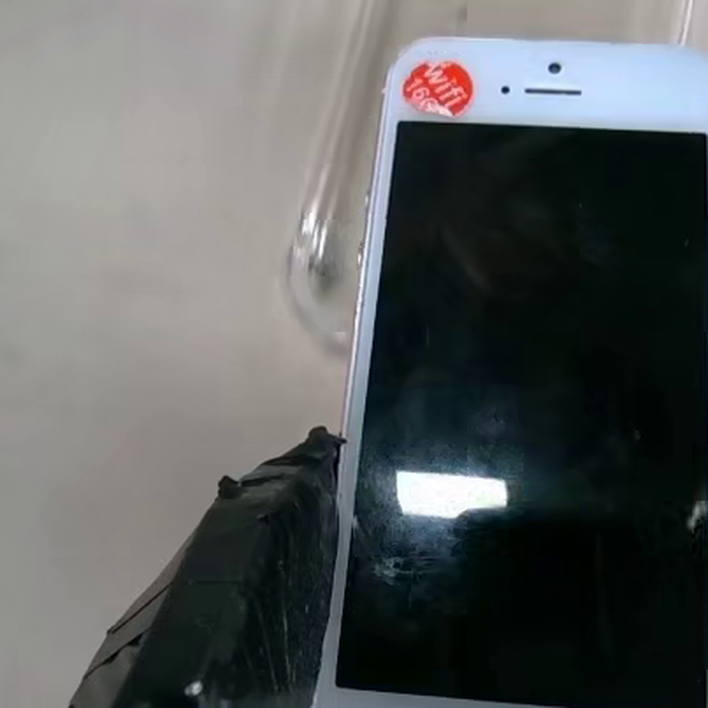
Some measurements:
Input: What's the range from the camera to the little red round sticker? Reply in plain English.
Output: The distance between the lens and the little red round sticker is 0.106 meters.
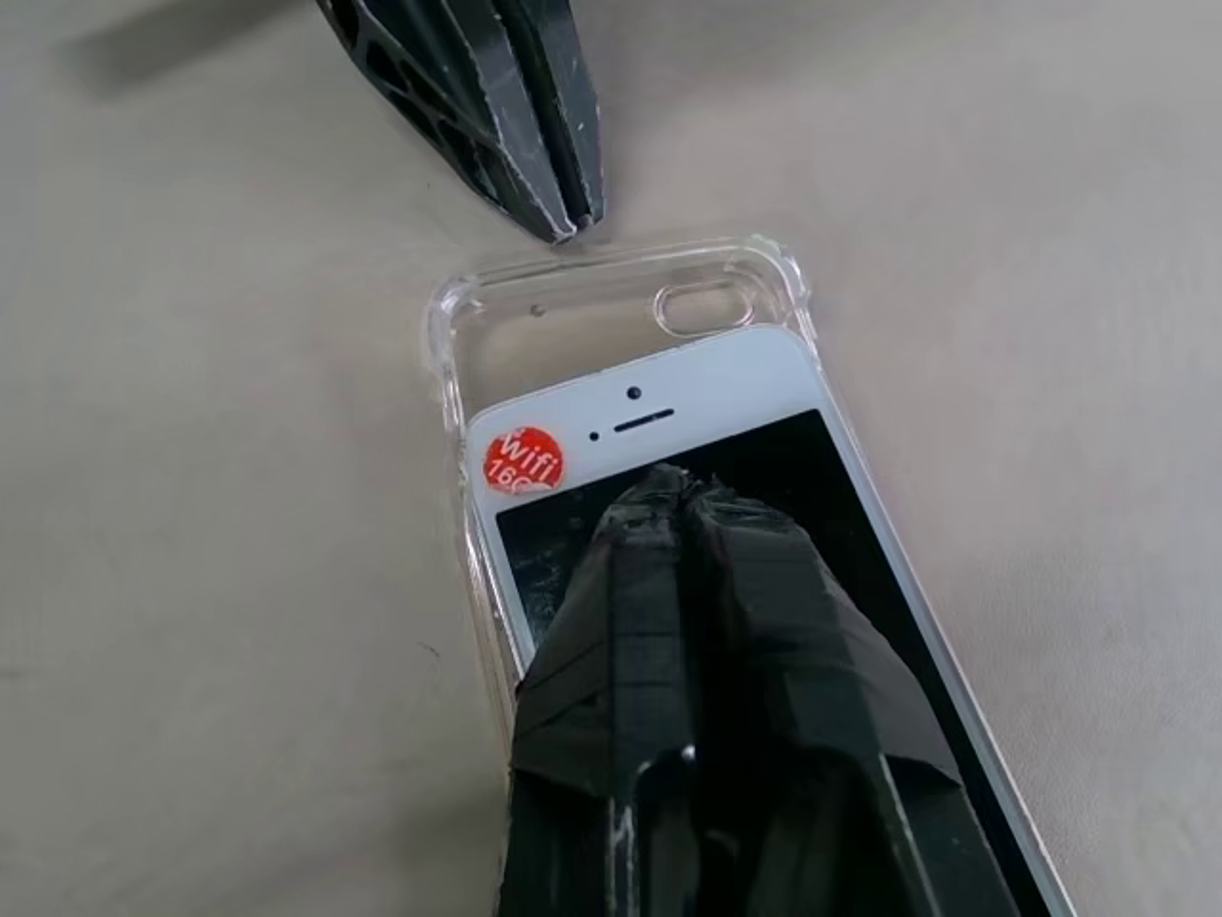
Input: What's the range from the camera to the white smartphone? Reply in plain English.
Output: The distance between the lens and the white smartphone is 0.112 meters.
